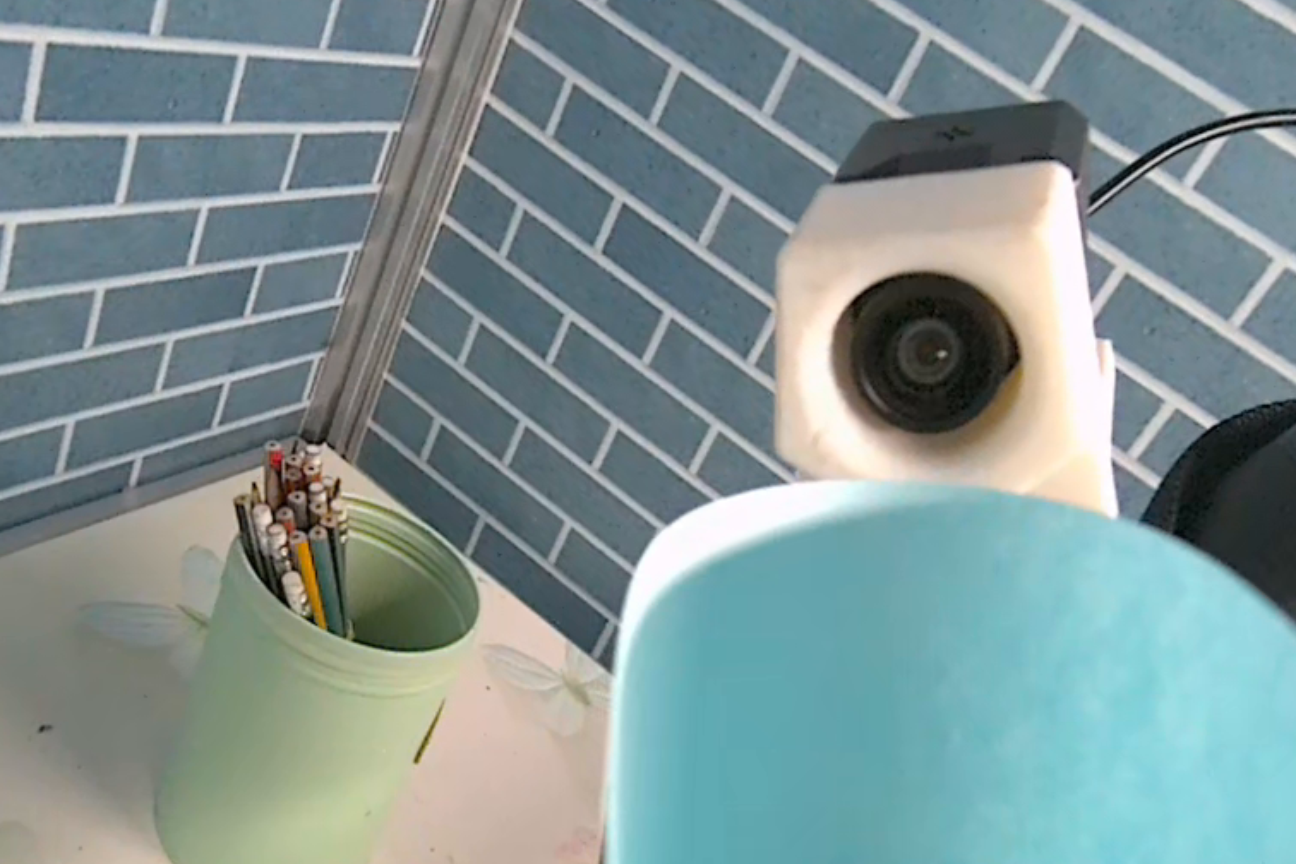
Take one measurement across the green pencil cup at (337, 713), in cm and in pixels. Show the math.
Real size ≈ 10.0 cm
Opposite edges: (194, 674), (428, 739)
Size in pixels = √((428 - 194)² + (739 - 674)²) = 243 px
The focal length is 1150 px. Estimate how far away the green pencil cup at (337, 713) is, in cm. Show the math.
Depth = focal length · real size / size in pixels = 1150 · 10.0 / 243 = 47.3 cm
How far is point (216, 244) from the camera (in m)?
0.663
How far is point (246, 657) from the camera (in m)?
0.464
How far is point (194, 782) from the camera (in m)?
0.506
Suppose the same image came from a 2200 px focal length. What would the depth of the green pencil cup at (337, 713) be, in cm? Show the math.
Depth = focal length · real size / size in pixels = 2200 · 10.0 / 243 = 90.5 cm
